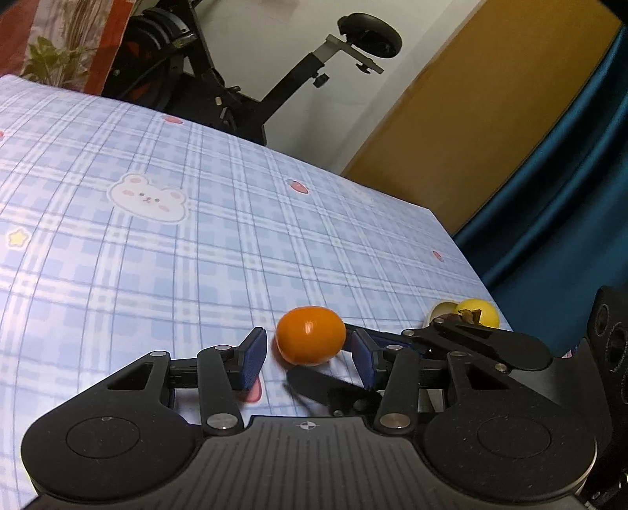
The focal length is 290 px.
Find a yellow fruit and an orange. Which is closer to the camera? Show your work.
Yellow fruit: at (489, 317), depth ≈ 25.9 cm
Orange: at (310, 335), depth ≈ 14.2 cm
Compare the depths: 14.2 < 25.9
Answer: orange
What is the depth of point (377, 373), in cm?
9.7
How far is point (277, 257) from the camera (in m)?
0.233
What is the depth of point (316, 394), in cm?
13.2
